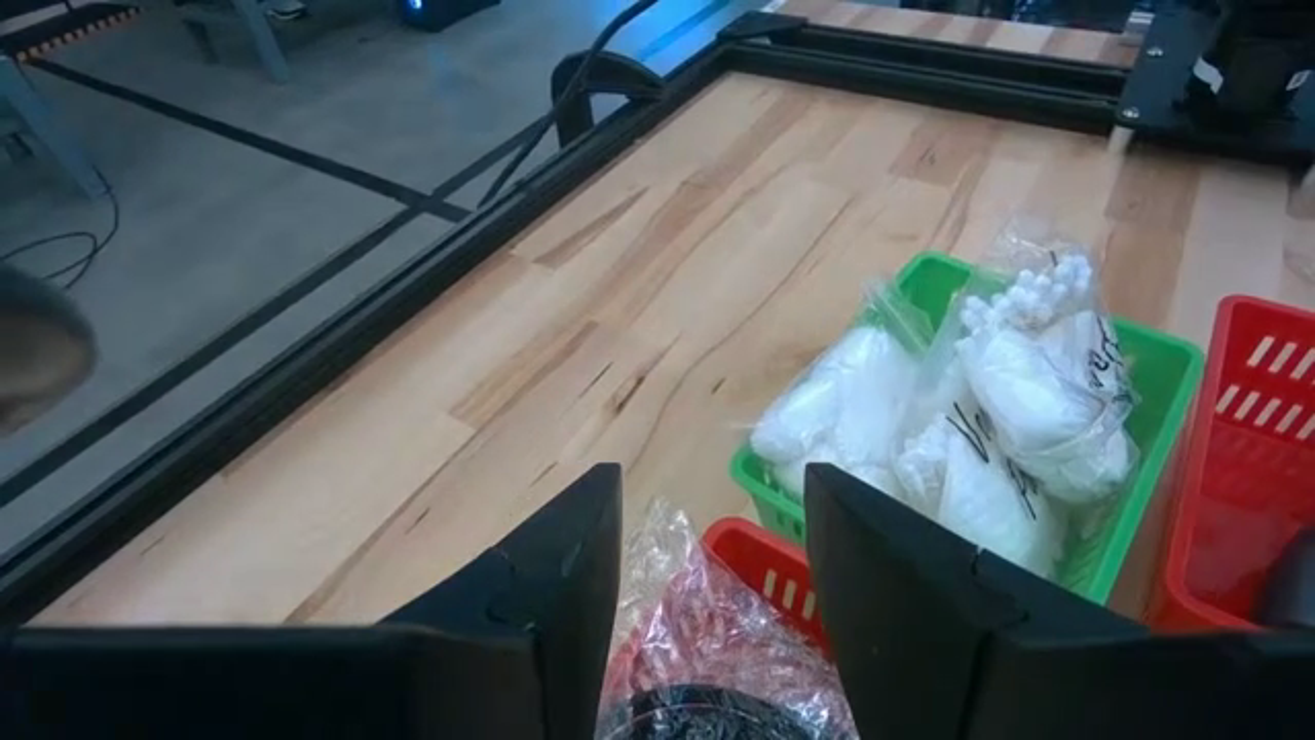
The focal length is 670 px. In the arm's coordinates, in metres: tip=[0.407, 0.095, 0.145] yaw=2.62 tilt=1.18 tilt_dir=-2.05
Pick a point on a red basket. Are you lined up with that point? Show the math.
Red basket: at (1248, 465)
Where the gripper would land, going straight down: (731, 676)
Gap right in the image ≈ 0.220 m
Gap up in the image ≈ 0.108 m
Image right, in the arm's axes = (cos(yaw), sin(yaw)) = (cos(2.62), sin(2.62)) = (-0.867, 0.498)
Image up, in the arm's axes = (-sin(yaw), cos(yaw)) = (-0.498, -0.867)
Move = gap right * image right + gap up * image up = 0.220 * (-0.867, 0.498) + 0.108 * (-0.498, -0.867) = (-0.245, 0.016) m
Target = tip + move = (0.407, 0.095) + (-0.245, 0.016) = (0.162, 0.111) m
Distance to move = sqrt((-0.245)^2 + 0.016^2) = 0.246 m
Lined up (within 0.02 m)? 0.246 >= 0.02, so no
